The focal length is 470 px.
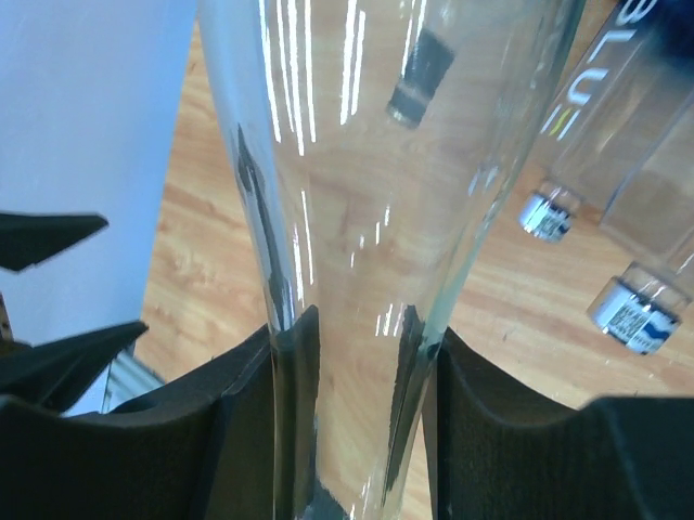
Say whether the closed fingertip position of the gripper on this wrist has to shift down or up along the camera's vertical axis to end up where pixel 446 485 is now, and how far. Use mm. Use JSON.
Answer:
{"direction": "down", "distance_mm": 20}

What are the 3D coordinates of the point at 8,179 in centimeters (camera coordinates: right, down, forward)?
(-39.8, -9.5, 57.2)

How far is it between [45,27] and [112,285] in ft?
1.128

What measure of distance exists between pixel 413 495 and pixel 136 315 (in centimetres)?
52.3

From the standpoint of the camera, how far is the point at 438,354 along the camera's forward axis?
0.103 metres

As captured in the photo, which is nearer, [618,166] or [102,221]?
[618,166]

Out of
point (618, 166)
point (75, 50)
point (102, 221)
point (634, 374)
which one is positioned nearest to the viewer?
point (618, 166)

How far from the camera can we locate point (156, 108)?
661 millimetres

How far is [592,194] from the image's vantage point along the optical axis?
0.256 meters

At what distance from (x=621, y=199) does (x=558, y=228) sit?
80 mm

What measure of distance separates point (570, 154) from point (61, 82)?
1.930 feet

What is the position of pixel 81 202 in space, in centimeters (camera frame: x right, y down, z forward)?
(-35.0, -7.7, 63.8)

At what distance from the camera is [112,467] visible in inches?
1.86

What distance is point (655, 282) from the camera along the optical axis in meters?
0.189

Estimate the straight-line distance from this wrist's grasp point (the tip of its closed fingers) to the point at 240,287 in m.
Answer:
0.452

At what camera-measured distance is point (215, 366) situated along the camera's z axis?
9.6cm

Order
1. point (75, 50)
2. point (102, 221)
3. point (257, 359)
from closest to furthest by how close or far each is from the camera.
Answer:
point (257, 359)
point (102, 221)
point (75, 50)

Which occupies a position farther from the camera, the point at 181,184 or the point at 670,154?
the point at 181,184

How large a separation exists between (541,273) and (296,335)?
29.7 centimetres

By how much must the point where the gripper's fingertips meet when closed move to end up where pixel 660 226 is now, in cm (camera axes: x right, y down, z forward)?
(12.3, -3.2, 3.0)

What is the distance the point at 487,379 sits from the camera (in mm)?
86

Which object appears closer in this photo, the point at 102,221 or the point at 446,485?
the point at 446,485

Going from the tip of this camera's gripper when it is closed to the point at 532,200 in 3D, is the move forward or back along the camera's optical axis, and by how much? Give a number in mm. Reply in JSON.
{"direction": "forward", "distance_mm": 141}

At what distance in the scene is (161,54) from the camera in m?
0.643

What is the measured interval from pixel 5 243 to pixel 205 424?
34.1 centimetres

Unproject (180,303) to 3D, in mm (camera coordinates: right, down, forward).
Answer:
(-226, 60, 654)

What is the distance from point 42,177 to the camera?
596mm
